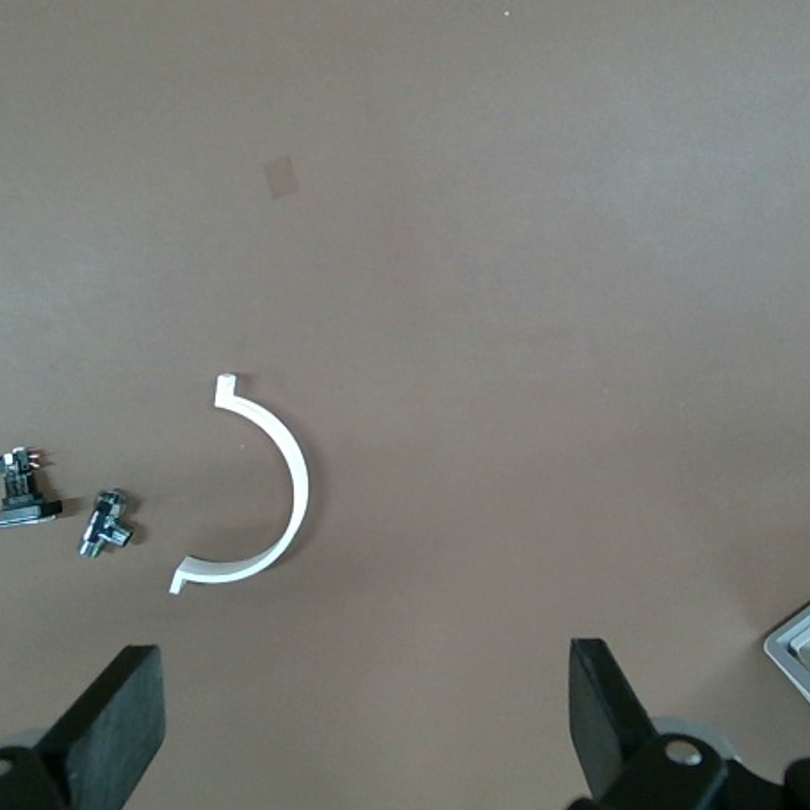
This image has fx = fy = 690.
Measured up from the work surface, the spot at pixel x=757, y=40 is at zero millimetres.
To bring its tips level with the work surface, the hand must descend four hundred fourteen millimetres.
